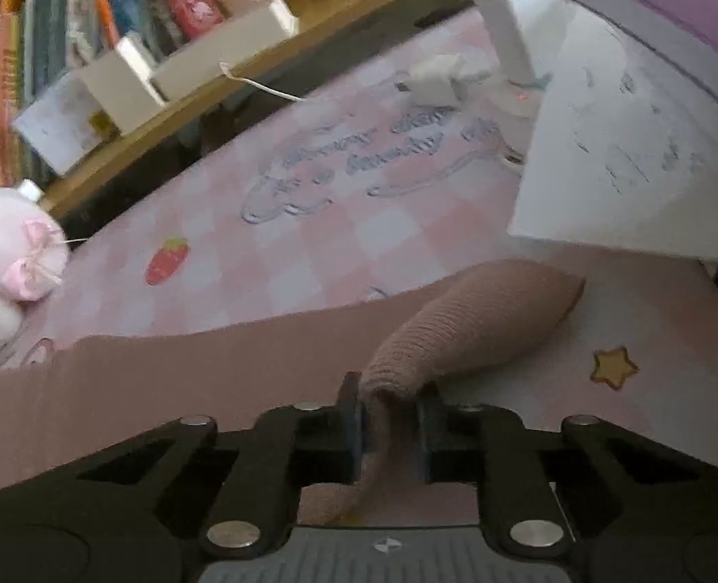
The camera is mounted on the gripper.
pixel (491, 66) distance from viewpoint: 0.258 metres
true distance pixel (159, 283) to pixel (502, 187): 0.208 metres
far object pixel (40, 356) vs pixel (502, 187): pixel (40, 356)
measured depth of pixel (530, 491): 0.066 metres
